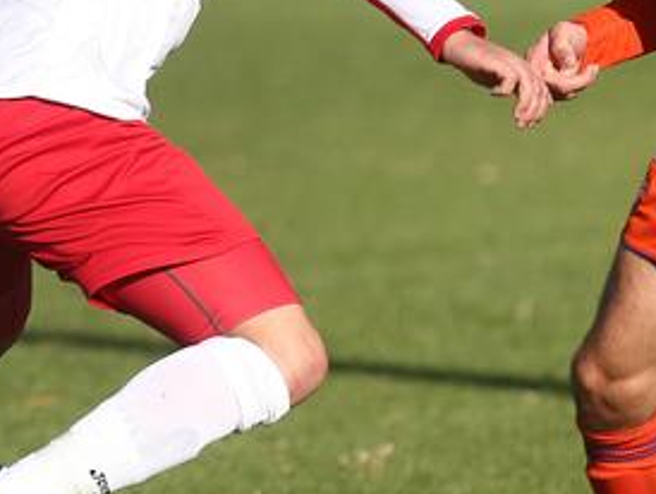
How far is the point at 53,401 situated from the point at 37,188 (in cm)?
665

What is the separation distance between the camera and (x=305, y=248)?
20399 mm

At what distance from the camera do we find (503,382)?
1602 cm

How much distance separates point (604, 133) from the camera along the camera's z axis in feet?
87.2

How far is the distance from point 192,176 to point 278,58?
22856 millimetres

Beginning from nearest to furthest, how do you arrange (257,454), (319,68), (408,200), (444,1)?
(444,1) < (257,454) < (408,200) < (319,68)

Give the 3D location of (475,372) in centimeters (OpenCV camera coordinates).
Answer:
(48, 41, 1629)

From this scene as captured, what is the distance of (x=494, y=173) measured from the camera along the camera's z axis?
24.0 meters

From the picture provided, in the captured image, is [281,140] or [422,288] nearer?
[422,288]

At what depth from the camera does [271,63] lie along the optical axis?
104 feet

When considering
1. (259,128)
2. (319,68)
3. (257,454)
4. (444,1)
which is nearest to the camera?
(444,1)

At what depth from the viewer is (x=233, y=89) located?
96.4 feet

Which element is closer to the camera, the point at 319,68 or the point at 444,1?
the point at 444,1

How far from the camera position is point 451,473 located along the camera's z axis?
541 inches

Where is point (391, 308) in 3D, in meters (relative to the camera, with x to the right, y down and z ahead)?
(0.23, 0.22, 18.24)

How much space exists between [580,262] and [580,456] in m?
5.72

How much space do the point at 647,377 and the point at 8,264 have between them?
131cm

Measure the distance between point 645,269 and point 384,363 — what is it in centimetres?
649

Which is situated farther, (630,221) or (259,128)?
(259,128)

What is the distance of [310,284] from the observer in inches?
751

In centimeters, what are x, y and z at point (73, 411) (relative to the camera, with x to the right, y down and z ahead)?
(-78, 50, 1533)

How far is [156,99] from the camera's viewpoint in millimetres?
28351

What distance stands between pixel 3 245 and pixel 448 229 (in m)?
11.4
